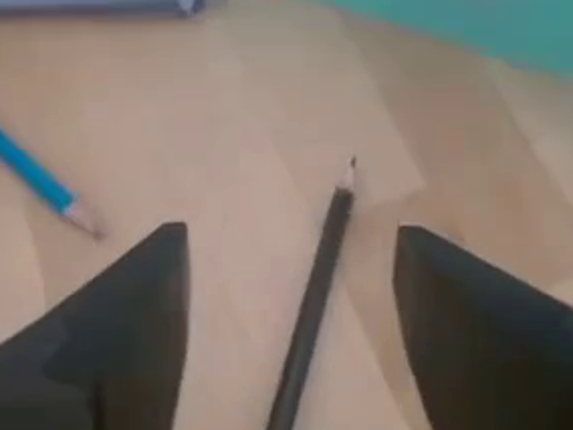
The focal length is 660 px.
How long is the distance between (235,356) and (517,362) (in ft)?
0.48

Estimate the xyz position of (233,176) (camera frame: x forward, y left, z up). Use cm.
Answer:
(23.9, 2.0, 1.4)

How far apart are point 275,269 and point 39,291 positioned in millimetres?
78

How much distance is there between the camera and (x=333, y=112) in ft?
0.85

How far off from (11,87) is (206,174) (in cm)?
8.3

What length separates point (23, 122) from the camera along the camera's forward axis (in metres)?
0.24

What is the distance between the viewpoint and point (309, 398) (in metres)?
0.21

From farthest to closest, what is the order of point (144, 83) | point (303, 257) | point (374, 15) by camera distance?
point (374, 15)
point (144, 83)
point (303, 257)

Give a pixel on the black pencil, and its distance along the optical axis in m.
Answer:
(303, 340), 0.214 m

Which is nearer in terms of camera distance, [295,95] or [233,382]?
[233,382]

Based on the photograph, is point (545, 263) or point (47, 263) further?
point (545, 263)

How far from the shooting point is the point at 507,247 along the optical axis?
243 millimetres

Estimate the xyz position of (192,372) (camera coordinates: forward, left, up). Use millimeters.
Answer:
(207, 30, -48)

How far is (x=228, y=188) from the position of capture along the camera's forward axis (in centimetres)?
23.6

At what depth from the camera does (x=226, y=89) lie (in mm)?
255

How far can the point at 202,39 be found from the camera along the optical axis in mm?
264

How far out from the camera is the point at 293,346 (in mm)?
214

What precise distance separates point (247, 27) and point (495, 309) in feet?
0.70
